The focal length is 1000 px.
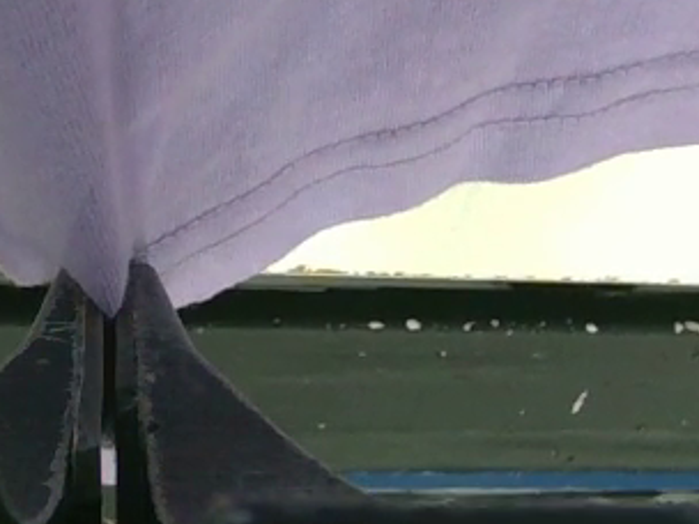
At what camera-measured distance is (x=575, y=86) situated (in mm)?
166

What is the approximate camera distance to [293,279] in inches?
7.81

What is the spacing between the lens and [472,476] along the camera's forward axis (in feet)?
0.844

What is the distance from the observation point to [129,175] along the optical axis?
5.88 inches

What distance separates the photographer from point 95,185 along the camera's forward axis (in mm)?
141

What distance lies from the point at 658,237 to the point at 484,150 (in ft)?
0.154

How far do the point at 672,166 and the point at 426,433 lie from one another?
0.294 feet

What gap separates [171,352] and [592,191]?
103 millimetres

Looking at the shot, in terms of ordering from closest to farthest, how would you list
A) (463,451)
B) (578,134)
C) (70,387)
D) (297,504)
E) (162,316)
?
(297,504)
(70,387)
(162,316)
(578,134)
(463,451)

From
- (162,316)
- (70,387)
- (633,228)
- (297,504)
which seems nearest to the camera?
(297,504)

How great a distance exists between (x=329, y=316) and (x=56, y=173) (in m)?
0.078

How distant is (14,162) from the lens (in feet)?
0.464

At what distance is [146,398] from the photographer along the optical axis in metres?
0.092

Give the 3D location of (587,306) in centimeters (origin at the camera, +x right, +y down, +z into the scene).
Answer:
(4.6, 0.8, 21.9)

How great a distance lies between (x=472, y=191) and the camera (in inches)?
7.12

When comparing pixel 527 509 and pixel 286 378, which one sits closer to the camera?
pixel 527 509

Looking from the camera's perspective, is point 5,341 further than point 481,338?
No

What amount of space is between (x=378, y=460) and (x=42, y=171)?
134mm

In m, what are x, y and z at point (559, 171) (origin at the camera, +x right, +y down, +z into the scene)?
(0.034, -0.016, 0.179)

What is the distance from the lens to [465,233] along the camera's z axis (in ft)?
0.624

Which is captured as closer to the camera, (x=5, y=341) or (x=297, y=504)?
(x=297, y=504)

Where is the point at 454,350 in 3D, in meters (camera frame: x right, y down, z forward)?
(0.020, 0.018, 0.219)
